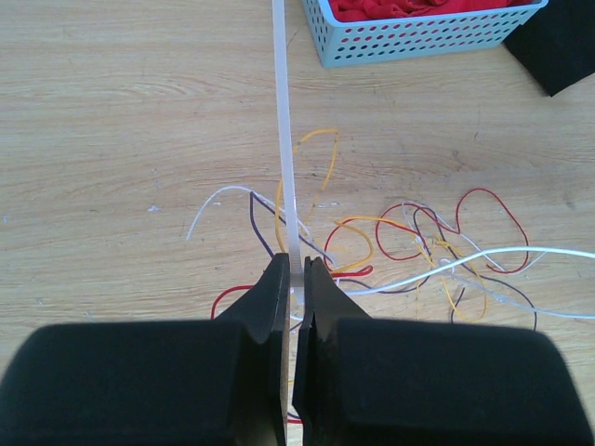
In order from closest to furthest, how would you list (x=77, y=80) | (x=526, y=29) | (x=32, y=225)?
(x=32, y=225) < (x=77, y=80) < (x=526, y=29)

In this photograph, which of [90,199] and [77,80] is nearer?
[90,199]

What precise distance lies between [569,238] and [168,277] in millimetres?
482

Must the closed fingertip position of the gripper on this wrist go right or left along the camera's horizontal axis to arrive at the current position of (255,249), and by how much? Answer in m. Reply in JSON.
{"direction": "left", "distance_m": 0.040}

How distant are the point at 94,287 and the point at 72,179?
0.119 meters

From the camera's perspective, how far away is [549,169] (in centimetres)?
47.8

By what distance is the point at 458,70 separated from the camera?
50.1 centimetres

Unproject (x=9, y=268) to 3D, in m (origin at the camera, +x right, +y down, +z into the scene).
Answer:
(-0.281, 0.043, 0.350)

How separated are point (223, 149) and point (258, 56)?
13.8 centimetres

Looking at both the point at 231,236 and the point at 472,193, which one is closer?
the point at 231,236

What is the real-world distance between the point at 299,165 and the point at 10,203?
30.4 cm

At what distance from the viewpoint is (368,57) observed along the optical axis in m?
0.463

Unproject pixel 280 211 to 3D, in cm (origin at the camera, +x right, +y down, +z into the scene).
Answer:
(-2.0, -1.4, 40.7)

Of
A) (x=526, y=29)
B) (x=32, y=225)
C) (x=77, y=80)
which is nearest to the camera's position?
(x=32, y=225)

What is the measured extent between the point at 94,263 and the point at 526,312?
18.78 inches

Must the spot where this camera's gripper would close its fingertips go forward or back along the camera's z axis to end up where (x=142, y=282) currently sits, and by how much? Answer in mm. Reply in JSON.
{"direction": "forward", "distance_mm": 215}

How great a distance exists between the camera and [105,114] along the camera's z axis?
0.407m

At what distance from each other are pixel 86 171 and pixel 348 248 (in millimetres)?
295

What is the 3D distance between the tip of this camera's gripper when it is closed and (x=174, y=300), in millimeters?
253

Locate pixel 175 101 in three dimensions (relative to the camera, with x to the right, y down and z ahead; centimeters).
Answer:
(-14.4, -14.3, 42.4)

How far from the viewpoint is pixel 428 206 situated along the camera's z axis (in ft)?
1.432

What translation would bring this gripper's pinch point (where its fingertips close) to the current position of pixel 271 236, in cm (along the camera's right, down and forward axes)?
(-2.2, -0.4, 24.8)

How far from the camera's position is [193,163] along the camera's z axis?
1.334 ft

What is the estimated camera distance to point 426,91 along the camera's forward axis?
48.3 cm

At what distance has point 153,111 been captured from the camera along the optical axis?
16.39 inches

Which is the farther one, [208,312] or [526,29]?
[526,29]

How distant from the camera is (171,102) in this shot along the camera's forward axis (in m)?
0.423
